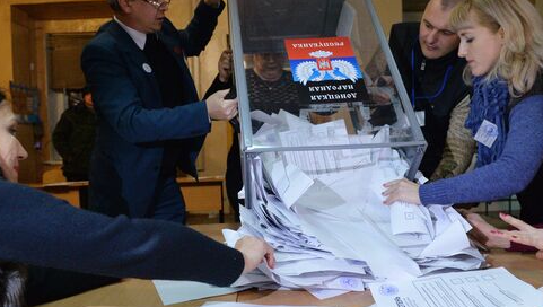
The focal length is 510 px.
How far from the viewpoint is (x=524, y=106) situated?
1.03 m

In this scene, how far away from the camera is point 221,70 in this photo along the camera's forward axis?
1.92 meters

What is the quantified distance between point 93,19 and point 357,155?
6028 mm

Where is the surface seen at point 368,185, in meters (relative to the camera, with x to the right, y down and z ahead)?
(0.19, 0.06, 0.98)

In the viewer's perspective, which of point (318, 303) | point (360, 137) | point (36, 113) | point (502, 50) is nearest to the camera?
point (318, 303)

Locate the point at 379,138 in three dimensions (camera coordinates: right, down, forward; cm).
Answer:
(20, -3, 96)

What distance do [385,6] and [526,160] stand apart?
488cm

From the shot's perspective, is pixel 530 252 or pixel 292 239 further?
pixel 530 252

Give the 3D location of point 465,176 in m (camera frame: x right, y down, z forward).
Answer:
(0.39, 0.05, 1.01)

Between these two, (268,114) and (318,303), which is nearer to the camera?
(318,303)

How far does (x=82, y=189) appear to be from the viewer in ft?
13.3

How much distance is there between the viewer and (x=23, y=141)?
593cm

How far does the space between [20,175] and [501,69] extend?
232 inches

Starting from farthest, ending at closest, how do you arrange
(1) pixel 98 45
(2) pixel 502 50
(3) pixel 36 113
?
(3) pixel 36 113, (1) pixel 98 45, (2) pixel 502 50

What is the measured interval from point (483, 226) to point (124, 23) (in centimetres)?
117

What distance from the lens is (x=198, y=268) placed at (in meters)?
0.70

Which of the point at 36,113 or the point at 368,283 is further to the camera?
the point at 36,113

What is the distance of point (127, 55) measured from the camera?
1458mm

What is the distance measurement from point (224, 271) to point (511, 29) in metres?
0.87

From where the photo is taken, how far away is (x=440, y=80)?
1584 millimetres

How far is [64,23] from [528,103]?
6.30 m

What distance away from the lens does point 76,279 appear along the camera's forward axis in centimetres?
91

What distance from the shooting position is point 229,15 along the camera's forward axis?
126 cm
